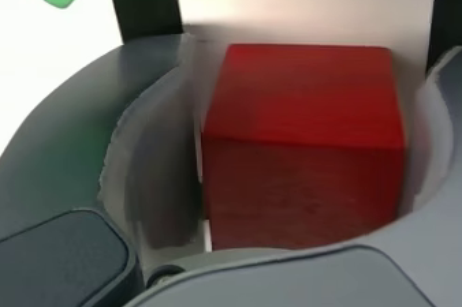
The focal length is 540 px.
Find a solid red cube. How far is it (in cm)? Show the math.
Position in the image: (304, 142)
Edge pixels: (202, 147), (403, 147)
Apparent size = 403 − 202 = 201 px
Physical size ≈ 4.1 cm
Depth = focal length × physical size ÷ apparent size = 540 × 4.1 ÷ 201 = 11.0 cm
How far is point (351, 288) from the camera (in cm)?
5.8
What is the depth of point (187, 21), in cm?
14.1
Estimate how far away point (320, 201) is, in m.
0.12
